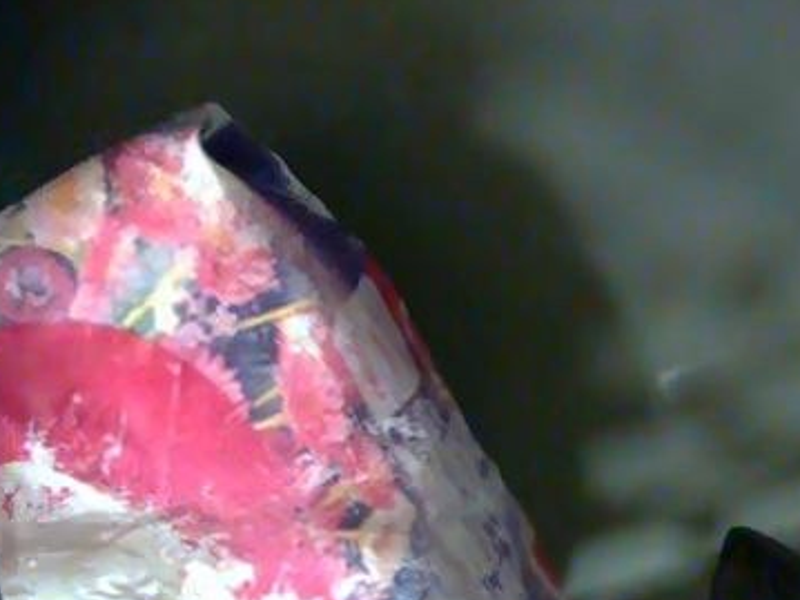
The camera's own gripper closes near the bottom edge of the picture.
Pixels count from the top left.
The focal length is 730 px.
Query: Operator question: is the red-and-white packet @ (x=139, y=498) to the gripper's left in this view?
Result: yes
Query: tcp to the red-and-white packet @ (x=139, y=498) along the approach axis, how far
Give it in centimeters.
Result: Roughly 0.7 cm.
